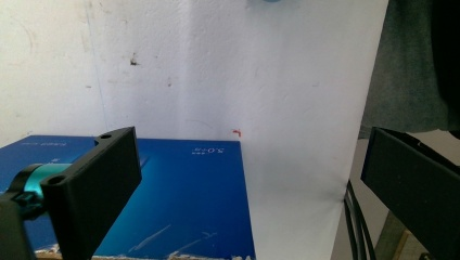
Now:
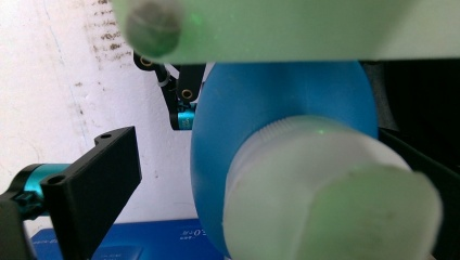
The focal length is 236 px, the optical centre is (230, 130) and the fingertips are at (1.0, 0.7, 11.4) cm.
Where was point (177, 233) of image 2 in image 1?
[188, 149]
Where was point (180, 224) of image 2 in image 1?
[192, 143]
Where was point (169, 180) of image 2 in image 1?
[184, 91]
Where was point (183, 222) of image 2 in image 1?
[196, 141]
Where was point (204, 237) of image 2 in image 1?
[220, 154]
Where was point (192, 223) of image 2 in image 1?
[206, 143]
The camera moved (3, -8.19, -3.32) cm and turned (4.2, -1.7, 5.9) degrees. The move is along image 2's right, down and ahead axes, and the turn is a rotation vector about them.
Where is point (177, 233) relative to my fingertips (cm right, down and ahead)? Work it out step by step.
Match in image 1: (188, 149)
Lens distortion: small
With the camera's turn undone = (188, 149) rotated by (-4.2, 1.7, -5.9) degrees = (198, 170)
Parallax in y = 170 - 233 = -63 px
Pixels from centre = 170 - 130 = 40 px
Depth = (focal length * move down - pixels from centre * move ahead) / parallax = (236 * (-8.19) - 40 * (-3.32)) / (-63) = (-1932.84 - (-132.8)) / (-63) = -1800.04 / (-63) = 28.6 cm
Right of the camera = (x - centre x) * depth / focal length = (177 - 230) * 28.6 / 236 = -6.4 cm
Down from the camera = (y - centre y) * depth / focal length = (233 - 130) * 28.6 / 236 = 12.5 cm
Offset = (right, down, depth) - fingertips = (-6.4, 12.5, 28.6) - (1.0, 0.7, 11.4) = (-7.4, 11.8, 17.2) cm
Is that point where the fingertips would close? no
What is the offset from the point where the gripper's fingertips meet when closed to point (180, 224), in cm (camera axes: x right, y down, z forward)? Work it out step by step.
Match in image 1: (192, 143)
Lens distortion: small
With the camera's turn undone = (192, 143) rotated by (-4.2, 1.7, -5.9) degrees = (201, 164)
Parallax in y = 164 - 224 = -60 px
Pixels from centre = 164 - 130 = 34 px
Depth = (focal length * move down - pixels from centre * move ahead) / parallax = (236 * (-8.19) - 34 * (-3.32)) / (-60) = (-1932.84 - (-112.88)) / (-60) = -1819.96 / (-60) = 30.3 cm
Right of the camera = (x - centre x) * depth / focal length = (180 - 230) * 30.3 / 236 = -6.4 cm
Down from the camera = (y - centre y) * depth / focal length = (224 - 130) * 30.3 / 236 = 12.1 cm
Offset = (right, down, depth) - fingertips = (-6.4, 12.1, 30.3) - (1.0, 0.7, 11.4) = (-7.4, 11.4, 18.9) cm
Is that point where the fingertips would close? no
